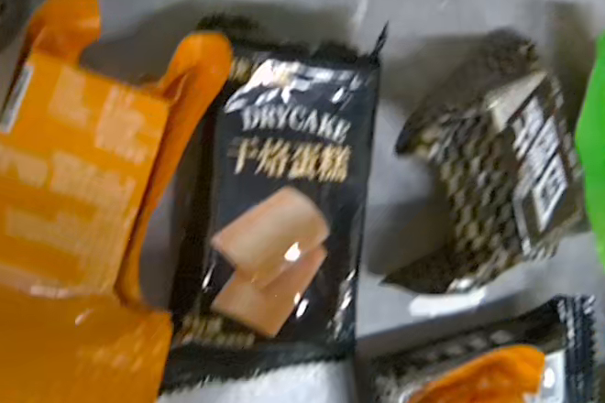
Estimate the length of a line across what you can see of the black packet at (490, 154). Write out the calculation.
True span ≈ 7.5 cm
Endpoints: (480, 286), (500, 30)
Span in pixels = √((500 - 480)² + (286 - 30)²) = 257 px
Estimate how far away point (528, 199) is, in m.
0.16
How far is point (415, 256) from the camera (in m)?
0.18
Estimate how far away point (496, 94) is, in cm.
15.8
